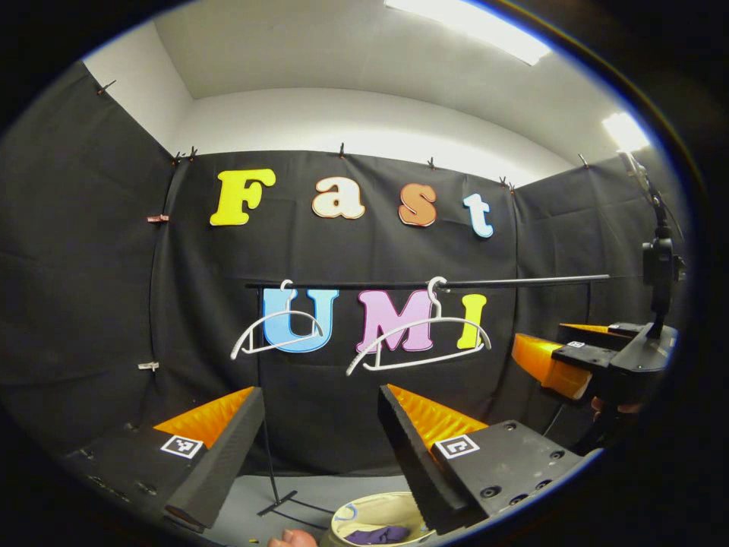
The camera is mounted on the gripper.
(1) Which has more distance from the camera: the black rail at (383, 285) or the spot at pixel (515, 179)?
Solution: spot at pixel (515, 179)
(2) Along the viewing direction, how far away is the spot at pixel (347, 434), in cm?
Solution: 87.0
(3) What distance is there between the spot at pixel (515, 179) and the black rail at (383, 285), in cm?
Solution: 158.2
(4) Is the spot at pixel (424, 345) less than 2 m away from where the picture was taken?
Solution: Yes.
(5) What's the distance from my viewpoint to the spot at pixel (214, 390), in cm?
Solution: 80.3
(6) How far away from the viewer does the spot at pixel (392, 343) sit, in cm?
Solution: 98.8
